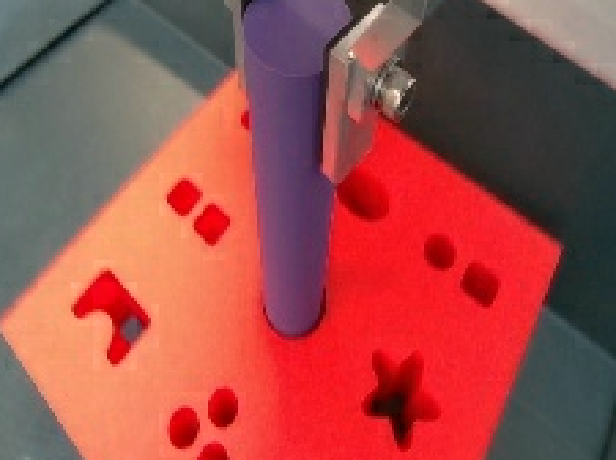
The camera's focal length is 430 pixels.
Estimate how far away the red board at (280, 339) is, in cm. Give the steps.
Real span ≈ 24.7 cm
Edge pixels: (60, 257), (496, 420)
Span in pixels = √((496 - 60)² + (420 - 257)²) = 465 px
Depth = focal length × real span / span in pixels = 430 × 24.7 / 465 = 22.8 cm
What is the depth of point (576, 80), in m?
0.21
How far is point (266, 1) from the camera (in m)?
0.13
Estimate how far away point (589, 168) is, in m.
0.23
